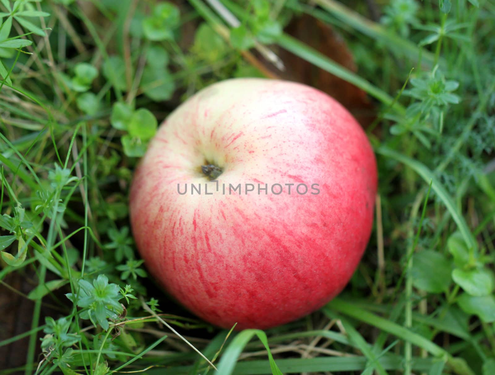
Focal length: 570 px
Question: Width across the red apple, please.
a) 4.4 in
b) 1.3 in
c) 1.9 in
d) 2.9 in
Answer: d

Question: The thin twig at (174, 331) — depth?
a) 0.8 in
b) 1.5 in
c) 6.1 in
d) 3.1 in
Answer: c

Question: In terms of depth, which comes first from the camera: the green grass blade at (437, 190) or the red apple?
a) the green grass blade
b) the red apple
Answer: b

